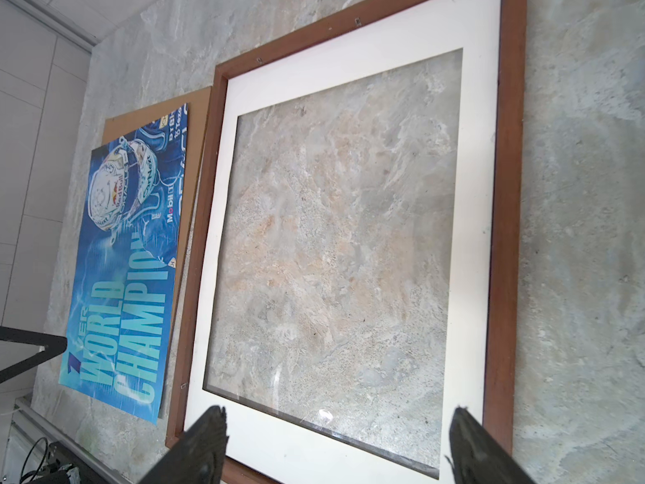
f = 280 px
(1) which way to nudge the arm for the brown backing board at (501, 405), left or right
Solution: Pretty sure it's right.
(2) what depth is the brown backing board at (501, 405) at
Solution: Roughly 7.3 in.
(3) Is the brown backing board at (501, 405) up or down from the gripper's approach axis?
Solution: The gripper should go down.
